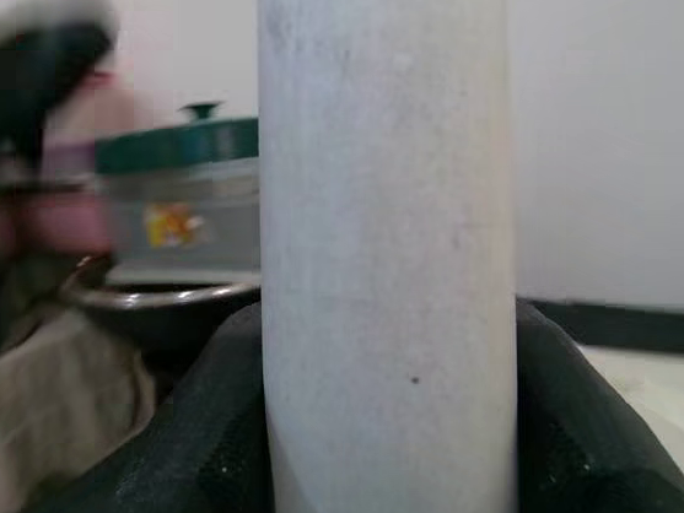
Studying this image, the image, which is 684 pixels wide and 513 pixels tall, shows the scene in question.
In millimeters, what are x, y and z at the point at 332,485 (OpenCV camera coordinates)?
(-1, 28, 59)

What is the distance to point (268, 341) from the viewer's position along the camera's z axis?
6.5 centimetres

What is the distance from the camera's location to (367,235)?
5.6 centimetres

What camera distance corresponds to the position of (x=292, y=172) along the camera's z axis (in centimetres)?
6.0

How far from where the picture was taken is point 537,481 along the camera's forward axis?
63 mm

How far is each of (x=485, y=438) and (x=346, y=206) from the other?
0.034 m

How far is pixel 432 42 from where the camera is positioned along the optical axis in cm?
5.5

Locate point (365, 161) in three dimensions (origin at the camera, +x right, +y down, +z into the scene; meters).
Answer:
(0.003, -0.011, 0.056)

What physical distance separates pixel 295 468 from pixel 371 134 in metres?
0.042

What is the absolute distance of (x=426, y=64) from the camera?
0.181 feet

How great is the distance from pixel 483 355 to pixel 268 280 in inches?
1.13

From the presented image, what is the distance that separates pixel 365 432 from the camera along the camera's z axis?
0.057m

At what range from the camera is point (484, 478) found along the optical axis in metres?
0.062

